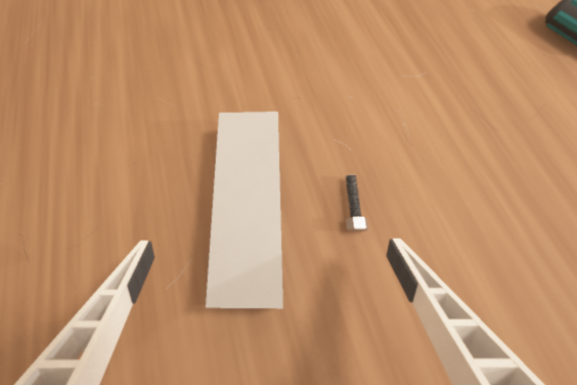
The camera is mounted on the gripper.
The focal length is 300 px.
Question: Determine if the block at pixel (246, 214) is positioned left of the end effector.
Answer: yes

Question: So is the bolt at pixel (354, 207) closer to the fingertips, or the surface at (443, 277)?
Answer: bolt at pixel (354, 207)

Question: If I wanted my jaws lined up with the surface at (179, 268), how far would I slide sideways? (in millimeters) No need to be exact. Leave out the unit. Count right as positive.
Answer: -44

